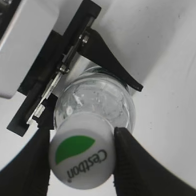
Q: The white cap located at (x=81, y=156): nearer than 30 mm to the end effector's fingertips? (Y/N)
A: Y
